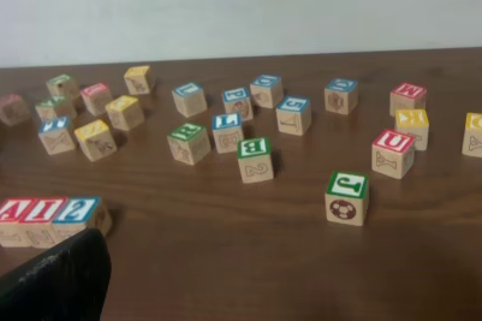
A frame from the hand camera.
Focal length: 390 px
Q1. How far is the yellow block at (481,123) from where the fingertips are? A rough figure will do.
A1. 33 cm

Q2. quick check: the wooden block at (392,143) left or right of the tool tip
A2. right

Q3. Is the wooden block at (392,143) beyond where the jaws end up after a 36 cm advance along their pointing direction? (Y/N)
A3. N

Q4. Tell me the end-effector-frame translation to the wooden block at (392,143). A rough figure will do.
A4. 9 cm to the right, 10 cm down, 24 cm forward

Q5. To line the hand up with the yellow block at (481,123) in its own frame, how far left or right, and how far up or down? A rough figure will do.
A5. 17 cm to the right, 9 cm down

